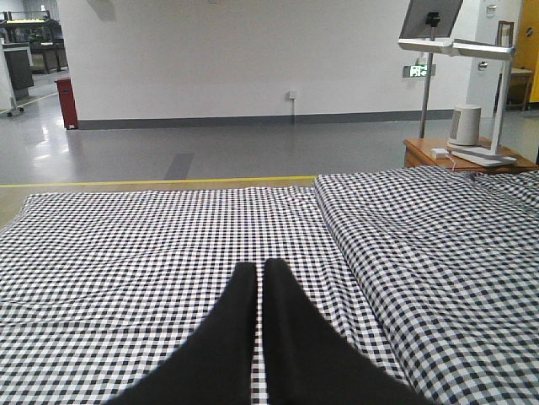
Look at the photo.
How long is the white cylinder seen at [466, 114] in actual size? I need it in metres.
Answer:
around 0.17 m
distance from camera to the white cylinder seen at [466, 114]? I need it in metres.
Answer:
1.81 m or so.
